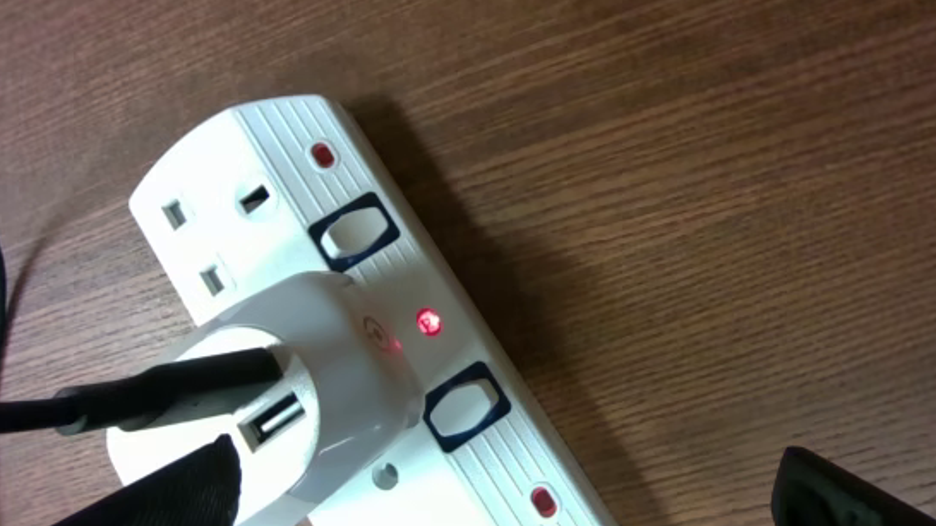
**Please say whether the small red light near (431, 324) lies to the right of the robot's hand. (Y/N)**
N

